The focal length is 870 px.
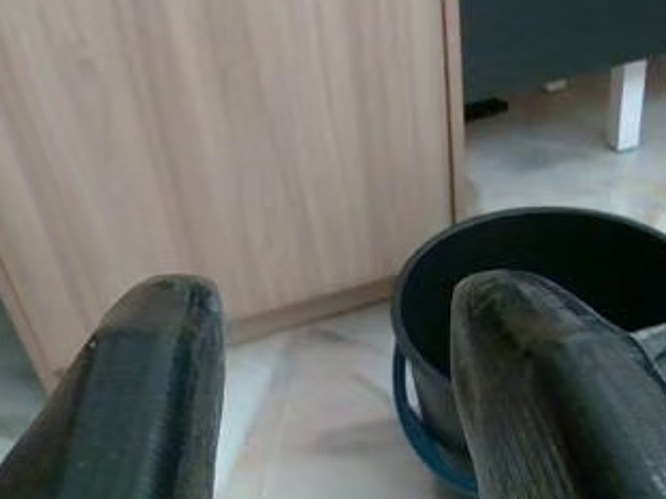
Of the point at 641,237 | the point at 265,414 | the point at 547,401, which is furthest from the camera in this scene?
the point at 265,414

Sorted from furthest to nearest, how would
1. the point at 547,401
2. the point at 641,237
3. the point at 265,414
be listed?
the point at 265,414
the point at 641,237
the point at 547,401

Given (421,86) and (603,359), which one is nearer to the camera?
(603,359)

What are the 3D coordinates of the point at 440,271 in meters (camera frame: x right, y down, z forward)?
(0.110, 0.022, 0.910)

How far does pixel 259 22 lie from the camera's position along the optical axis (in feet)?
2.968

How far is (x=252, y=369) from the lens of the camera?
116.3 cm

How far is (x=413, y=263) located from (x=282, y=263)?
0.264 m

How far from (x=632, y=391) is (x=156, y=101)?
893mm

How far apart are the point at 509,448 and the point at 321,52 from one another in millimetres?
892

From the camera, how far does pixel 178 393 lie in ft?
0.233

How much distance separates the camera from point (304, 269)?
3.635ft

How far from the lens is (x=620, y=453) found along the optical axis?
6.6 cm

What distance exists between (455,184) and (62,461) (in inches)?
41.41

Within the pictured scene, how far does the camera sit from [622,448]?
0.216ft

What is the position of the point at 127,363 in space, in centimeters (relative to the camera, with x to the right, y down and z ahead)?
(-1.7, 1.0, 7.3)

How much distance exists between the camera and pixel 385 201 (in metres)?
1.081

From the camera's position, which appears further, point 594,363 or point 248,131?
point 248,131

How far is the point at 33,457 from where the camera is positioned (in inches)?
2.59

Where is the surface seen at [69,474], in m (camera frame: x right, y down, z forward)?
(-0.019, 0.016, 0.062)

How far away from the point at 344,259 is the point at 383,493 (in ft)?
0.969

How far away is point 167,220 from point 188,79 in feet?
0.582

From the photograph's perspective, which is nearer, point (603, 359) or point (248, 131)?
point (603, 359)

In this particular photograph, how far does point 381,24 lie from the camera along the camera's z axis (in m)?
0.943
